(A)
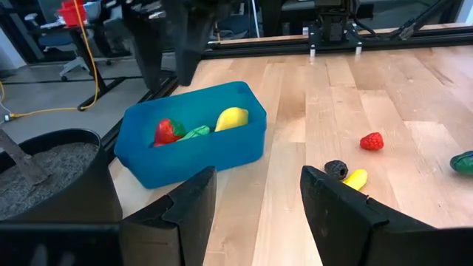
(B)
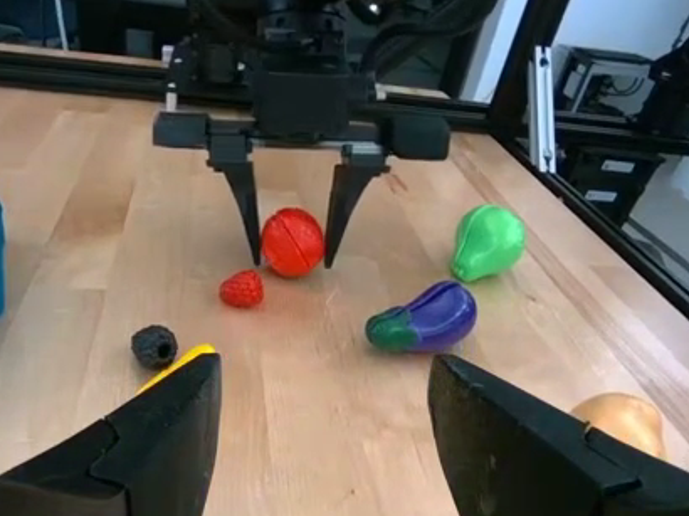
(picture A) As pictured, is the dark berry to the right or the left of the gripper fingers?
Right.
